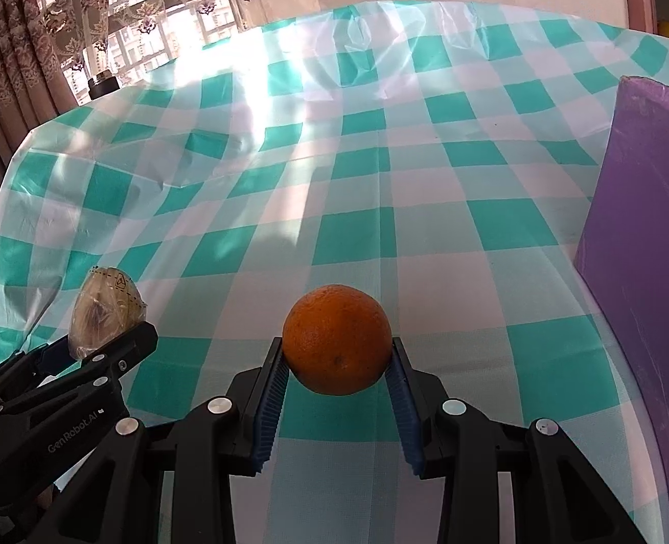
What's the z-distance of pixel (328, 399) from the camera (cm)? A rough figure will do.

The camera is 14 centimetres from pixel (328, 399).

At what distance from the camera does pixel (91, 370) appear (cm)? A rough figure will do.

Close to 10 centimetres.

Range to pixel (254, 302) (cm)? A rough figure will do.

Pixel (254, 302) sits about 20 centimetres away.

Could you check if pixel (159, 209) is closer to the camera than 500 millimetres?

yes

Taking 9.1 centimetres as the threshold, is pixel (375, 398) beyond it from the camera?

yes

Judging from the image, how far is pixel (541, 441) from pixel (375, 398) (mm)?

Somewhere around 88 millimetres.

